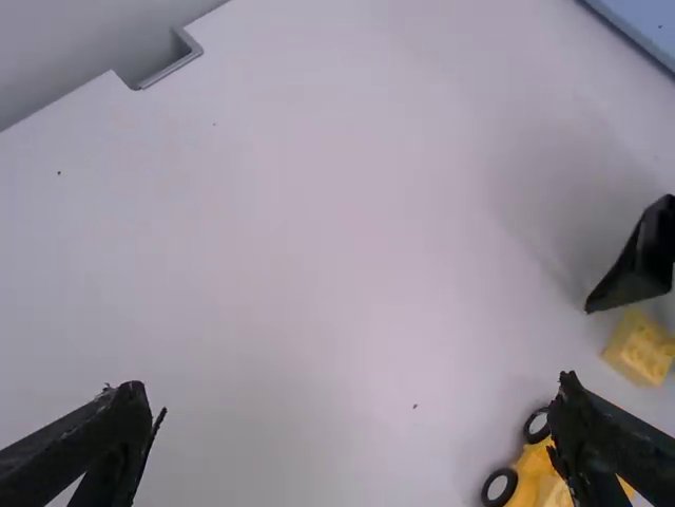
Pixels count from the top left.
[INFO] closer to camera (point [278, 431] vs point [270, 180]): Point [278, 431]
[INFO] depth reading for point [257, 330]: 27.1 centimetres
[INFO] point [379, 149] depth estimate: 32.2 centimetres
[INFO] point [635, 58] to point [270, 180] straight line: 35.8 centimetres
